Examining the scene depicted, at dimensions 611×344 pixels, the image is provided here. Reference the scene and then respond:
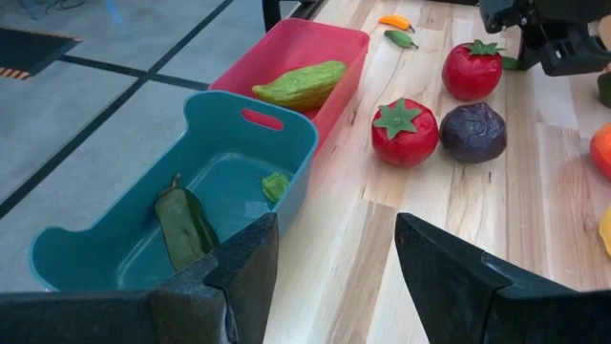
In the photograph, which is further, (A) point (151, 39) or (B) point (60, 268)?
(A) point (151, 39)

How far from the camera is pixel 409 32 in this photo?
0.513 m

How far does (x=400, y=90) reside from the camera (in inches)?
16.48

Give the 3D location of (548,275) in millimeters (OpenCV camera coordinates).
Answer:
(203, 85, 259)

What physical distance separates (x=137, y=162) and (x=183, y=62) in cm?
81.7

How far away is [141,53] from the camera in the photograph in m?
2.011

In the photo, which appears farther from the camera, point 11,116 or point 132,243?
point 11,116

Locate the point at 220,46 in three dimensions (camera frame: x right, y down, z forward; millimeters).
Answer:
(-582, -847, 2024)

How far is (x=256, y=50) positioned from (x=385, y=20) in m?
0.272

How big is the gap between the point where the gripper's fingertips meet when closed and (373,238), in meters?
0.188

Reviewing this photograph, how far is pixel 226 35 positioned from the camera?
210.9 cm

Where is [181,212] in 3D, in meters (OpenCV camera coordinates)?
(-0.111, 0.033, 0.270)

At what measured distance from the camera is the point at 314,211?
30.7 cm

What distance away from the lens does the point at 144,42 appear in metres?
2.097

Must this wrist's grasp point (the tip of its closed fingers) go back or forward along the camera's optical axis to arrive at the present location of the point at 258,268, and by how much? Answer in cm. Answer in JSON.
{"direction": "back", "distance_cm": 3.1}

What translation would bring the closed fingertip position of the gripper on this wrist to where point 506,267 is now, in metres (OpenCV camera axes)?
(0.033, 0.001, -0.043)

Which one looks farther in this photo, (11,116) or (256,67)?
(11,116)

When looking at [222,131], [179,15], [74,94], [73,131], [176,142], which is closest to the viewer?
[176,142]

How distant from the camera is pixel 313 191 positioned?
0.322 metres

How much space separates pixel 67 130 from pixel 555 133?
1.971 metres

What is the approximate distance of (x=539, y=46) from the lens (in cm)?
34.4

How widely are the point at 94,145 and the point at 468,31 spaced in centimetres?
165.2

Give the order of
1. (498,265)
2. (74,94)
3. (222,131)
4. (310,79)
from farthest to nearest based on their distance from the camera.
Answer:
(74,94) > (310,79) > (222,131) > (498,265)

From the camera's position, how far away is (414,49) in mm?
480

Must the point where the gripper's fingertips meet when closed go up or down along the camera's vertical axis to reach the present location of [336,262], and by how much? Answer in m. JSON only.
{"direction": "down", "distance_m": 0.058}

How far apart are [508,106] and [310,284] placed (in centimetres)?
33.5

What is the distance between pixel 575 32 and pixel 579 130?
110 mm
